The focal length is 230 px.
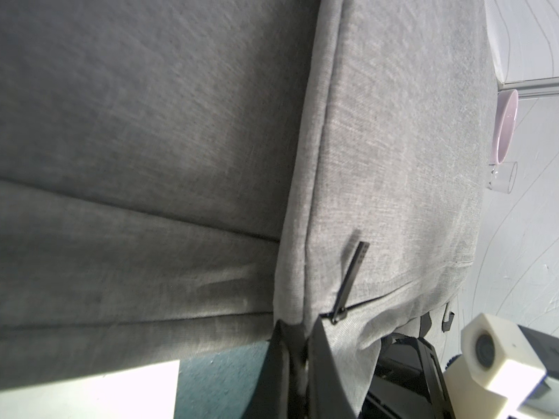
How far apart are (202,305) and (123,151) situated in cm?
6.4

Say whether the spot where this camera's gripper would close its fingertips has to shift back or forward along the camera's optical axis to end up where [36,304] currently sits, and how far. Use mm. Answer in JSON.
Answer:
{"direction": "back", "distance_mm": 24}

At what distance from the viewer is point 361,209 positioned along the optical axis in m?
0.106

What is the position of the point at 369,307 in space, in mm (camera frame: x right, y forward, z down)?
(55, 139, 56)

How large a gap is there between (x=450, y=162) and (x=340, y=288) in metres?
0.147

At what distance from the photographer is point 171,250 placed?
9.2 centimetres

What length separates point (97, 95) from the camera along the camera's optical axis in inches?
2.50

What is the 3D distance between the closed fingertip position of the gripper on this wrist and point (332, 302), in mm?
24

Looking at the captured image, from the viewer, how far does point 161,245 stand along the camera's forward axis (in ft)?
0.292

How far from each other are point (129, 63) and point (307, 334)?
94mm

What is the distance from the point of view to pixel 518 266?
0.565 meters

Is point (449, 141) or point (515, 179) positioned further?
point (515, 179)

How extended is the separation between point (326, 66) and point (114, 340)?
112mm

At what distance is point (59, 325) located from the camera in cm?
7.6

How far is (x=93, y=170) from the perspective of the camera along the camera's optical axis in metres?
0.069

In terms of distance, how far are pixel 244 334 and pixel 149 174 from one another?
79 millimetres

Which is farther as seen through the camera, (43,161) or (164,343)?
(164,343)

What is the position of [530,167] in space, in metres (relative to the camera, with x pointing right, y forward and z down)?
(0.650, 0.558, -0.102)

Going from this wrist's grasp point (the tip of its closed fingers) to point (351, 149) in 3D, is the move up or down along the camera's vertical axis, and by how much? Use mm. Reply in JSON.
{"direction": "up", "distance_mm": 71}

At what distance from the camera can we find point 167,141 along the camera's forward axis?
75mm

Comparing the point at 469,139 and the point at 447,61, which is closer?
the point at 447,61

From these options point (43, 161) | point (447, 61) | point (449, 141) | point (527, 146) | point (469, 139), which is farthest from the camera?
point (527, 146)

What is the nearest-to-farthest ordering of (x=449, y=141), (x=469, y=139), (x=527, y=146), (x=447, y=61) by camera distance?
(x=447, y=61), (x=449, y=141), (x=469, y=139), (x=527, y=146)

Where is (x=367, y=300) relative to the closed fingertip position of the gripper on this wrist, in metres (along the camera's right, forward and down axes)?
(0.046, 0.042, 0.003)

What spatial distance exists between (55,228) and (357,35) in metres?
0.109

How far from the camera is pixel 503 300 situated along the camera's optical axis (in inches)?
22.90

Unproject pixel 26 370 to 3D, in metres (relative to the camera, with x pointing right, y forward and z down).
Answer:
(-0.070, 0.070, 0.042)
